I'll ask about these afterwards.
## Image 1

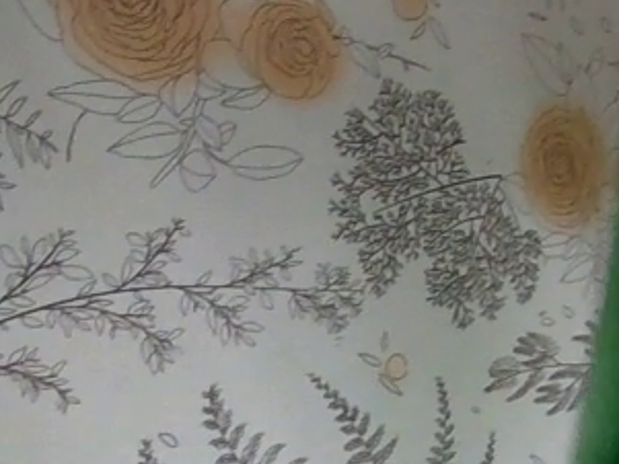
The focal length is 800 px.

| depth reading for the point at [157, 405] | 18 cm. |
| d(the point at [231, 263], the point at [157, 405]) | 4 cm. |
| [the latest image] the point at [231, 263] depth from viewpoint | 19 cm. |
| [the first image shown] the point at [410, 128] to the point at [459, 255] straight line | 4 cm. |
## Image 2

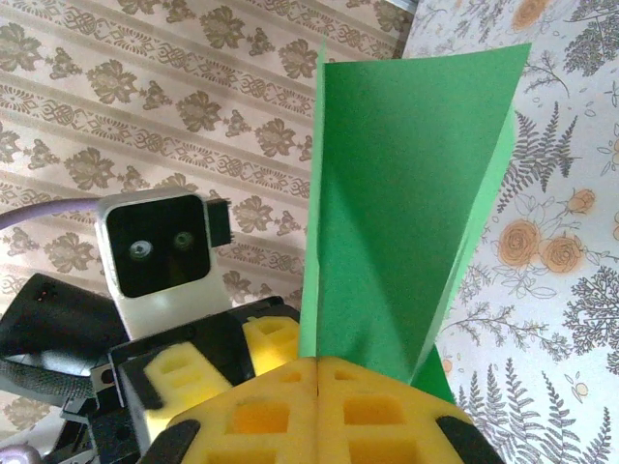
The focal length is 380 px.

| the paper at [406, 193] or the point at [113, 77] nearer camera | The paper at [406, 193]. |
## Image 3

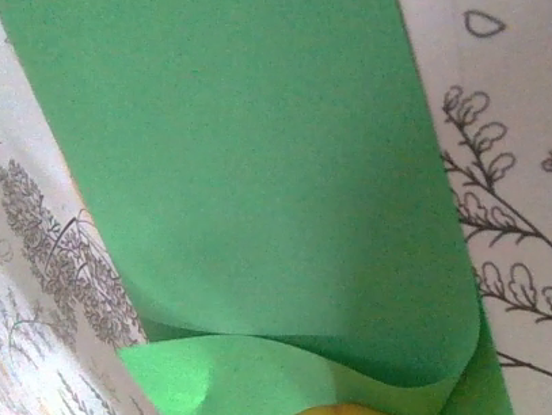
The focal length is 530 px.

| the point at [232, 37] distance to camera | 8 cm. |
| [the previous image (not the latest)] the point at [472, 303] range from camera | 34 cm. |
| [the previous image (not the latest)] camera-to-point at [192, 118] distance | 63 cm. |
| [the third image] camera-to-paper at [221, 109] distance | 8 cm. |
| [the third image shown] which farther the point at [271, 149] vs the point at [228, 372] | The point at [228, 372]. |
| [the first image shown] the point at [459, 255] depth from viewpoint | 23 cm. |
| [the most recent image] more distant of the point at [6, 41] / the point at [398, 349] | The point at [6, 41]. |
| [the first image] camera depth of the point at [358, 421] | 21 cm. |
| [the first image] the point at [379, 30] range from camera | 22 cm. |
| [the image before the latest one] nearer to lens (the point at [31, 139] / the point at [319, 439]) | The point at [319, 439]. |
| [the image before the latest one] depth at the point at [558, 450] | 24 cm. |
